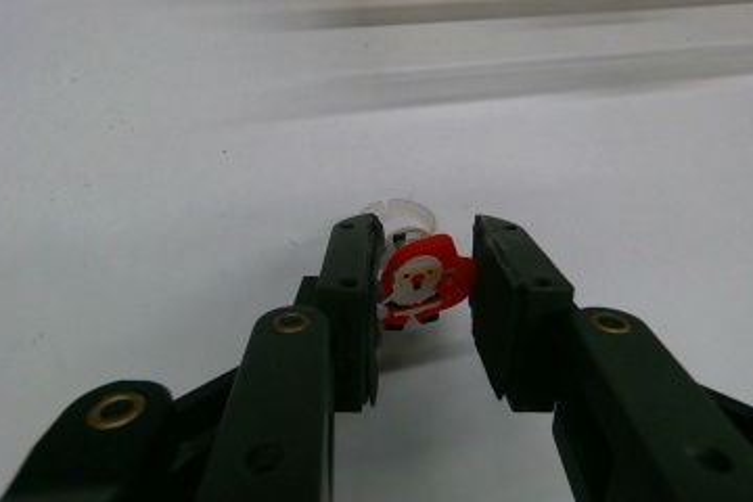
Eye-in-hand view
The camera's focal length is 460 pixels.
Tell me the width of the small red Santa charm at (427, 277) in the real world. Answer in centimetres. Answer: 2.0
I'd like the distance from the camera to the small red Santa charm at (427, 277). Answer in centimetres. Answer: 9.8
